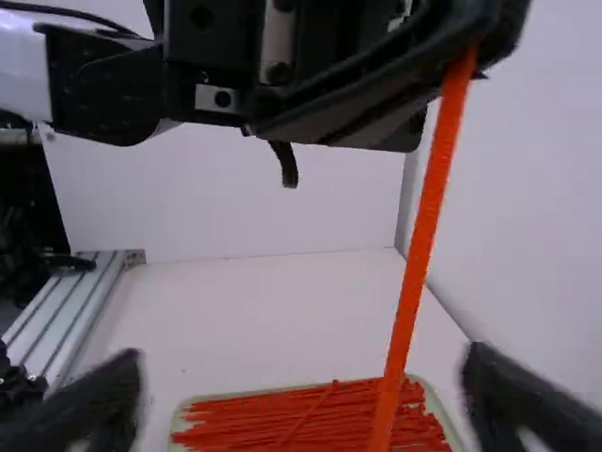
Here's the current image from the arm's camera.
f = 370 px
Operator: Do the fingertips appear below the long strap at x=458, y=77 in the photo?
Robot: yes
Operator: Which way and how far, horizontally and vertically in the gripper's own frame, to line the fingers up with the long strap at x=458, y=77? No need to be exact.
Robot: right by 3 centimetres / up by 7 centimetres
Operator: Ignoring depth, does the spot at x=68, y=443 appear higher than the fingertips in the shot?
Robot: no
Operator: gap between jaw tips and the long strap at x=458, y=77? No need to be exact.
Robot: 7 centimetres
